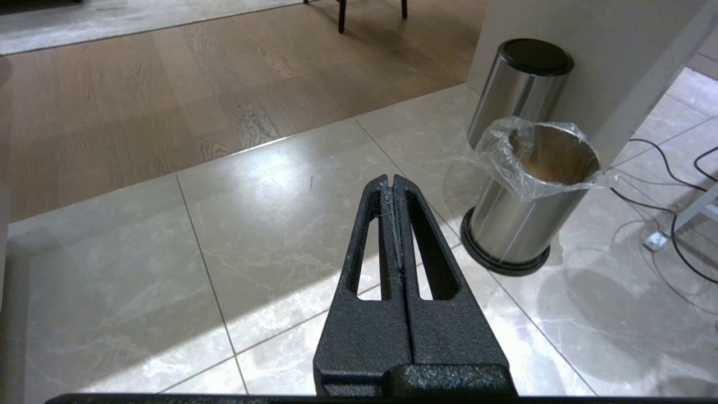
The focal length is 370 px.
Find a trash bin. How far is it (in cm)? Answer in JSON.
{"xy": [537, 156], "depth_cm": 82.4}
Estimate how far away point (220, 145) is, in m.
1.143
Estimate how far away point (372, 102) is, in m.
1.322
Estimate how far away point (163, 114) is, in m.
1.245
